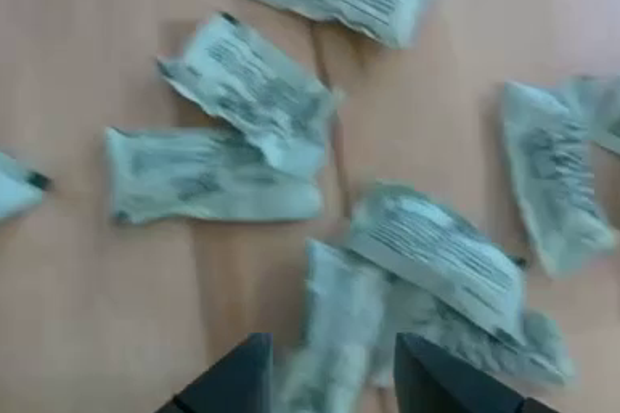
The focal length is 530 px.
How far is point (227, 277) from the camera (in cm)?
14.4
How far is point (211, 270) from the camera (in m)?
0.14
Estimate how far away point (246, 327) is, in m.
0.14
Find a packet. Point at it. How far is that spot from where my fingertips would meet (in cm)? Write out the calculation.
Where the fingertips would meet: at (344, 362), depth: about 10.9 cm
Packet: at (232, 74), depth: about 14.8 cm
Forward = object depth - fingertip depth = 14.8 - 10.9 = 3.9 cm
Right of the fingertips: about -2.8 cm
Down from the fingertips: about -7.4 cm
Total distance = sqrt(forward^2 + right^2 + down^2) = sqrt(3.9^2 + (-2.8)^2 + (-7.4)^2) = 8.8 cm
